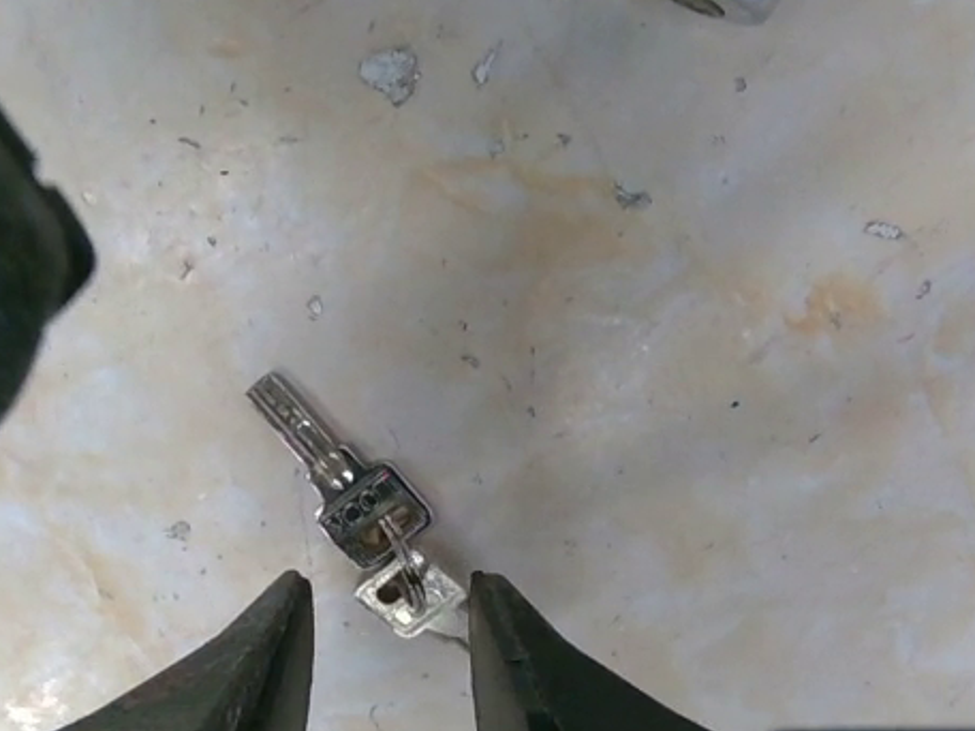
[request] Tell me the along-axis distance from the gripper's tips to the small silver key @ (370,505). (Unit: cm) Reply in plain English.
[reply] Along where the gripper points, the separation between its tips and the small silver key @ (370,505) is 1.7cm.
